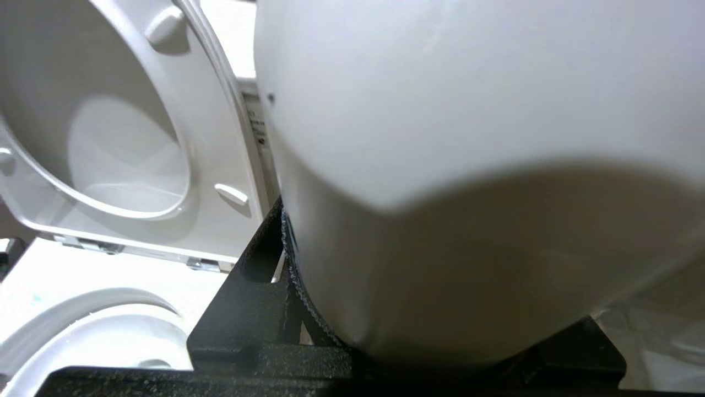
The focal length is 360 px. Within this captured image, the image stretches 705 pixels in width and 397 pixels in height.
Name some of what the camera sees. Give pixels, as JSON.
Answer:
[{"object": "white bottle", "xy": [474, 166]}, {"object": "toilet bowl", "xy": [83, 309]}]

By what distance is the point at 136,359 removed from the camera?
64.0 cm

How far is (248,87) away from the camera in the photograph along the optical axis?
363 millimetres
